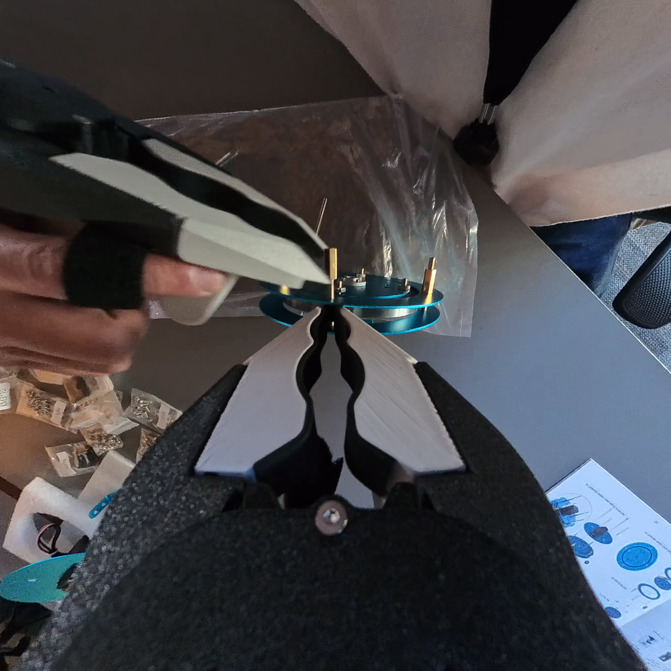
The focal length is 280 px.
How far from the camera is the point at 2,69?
10.4cm

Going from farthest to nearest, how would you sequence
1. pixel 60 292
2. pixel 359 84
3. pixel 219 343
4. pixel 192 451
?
1. pixel 219 343
2. pixel 359 84
3. pixel 60 292
4. pixel 192 451

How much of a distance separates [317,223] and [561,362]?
0.828 feet

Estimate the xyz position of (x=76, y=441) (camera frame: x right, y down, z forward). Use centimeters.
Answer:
(-29.3, 12.0, 31.7)

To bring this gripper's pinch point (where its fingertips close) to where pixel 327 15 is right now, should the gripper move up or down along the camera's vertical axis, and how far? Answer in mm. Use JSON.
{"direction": "up", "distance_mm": 207}

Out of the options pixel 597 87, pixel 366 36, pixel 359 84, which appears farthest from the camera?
pixel 359 84

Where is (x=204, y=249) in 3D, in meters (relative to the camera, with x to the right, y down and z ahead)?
(-0.047, -0.031, 0.102)

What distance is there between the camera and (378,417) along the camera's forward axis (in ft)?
0.249

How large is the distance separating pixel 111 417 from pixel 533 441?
0.426m

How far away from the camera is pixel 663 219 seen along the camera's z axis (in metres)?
0.393

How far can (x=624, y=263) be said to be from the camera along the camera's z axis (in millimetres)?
928

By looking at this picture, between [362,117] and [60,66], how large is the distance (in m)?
0.239

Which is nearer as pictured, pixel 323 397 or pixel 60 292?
pixel 60 292

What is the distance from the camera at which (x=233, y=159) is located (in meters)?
0.230

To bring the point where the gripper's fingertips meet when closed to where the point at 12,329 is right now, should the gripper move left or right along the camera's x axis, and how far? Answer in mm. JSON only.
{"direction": "left", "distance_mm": 125}

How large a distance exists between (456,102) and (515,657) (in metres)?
0.257

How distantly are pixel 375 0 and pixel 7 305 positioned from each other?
242mm

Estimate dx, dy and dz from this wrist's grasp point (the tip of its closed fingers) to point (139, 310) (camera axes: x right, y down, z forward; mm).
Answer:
(-95, 2, -16)

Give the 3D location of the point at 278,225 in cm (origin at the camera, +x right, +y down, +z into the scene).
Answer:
(-3.1, -5.9, 15.1)

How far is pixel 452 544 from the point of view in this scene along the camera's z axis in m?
0.048

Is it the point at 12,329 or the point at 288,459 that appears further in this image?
the point at 12,329

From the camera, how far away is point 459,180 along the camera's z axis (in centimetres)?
22.3

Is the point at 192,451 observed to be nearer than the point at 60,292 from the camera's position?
Yes

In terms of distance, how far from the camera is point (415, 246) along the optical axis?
23.8 cm

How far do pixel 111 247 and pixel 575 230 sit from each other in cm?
47.2

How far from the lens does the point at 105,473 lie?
1.053ft

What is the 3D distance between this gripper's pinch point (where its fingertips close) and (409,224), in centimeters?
12.8
